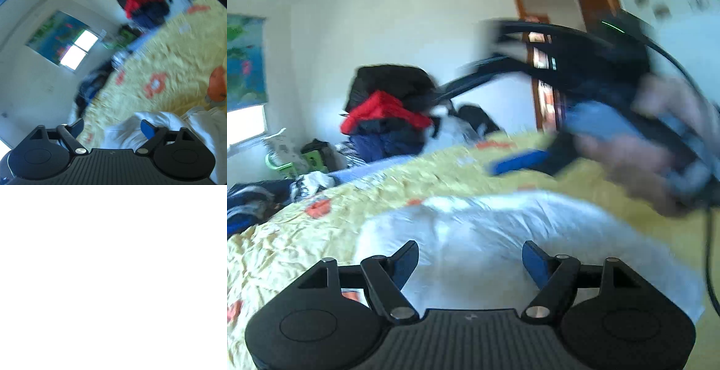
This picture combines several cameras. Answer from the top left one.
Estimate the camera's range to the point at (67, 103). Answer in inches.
Its depth is about 85.5 inches.
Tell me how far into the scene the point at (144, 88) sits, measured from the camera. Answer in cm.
Roughly 36.2 centimetres from the viewpoint.
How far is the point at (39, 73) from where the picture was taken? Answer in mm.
It's roughly 1934 millimetres from the lens.
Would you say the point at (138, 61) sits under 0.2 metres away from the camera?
No.
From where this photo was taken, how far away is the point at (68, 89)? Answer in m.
Looks like 2.185 metres.
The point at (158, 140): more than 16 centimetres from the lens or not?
No.
